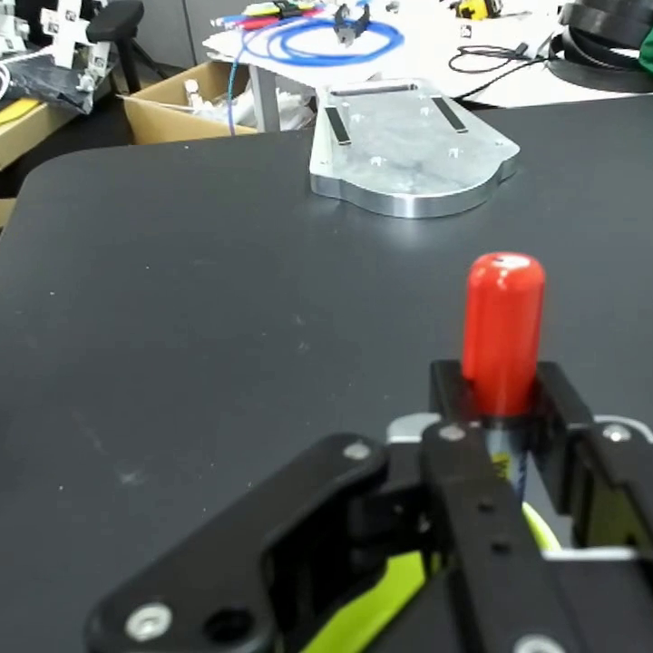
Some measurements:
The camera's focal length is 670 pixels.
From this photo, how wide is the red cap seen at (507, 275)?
1.8 cm wide.

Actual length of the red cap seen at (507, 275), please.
I make the red cap seen at (507, 275) about 4.0 cm.

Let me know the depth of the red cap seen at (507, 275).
The depth is 15.7 cm.

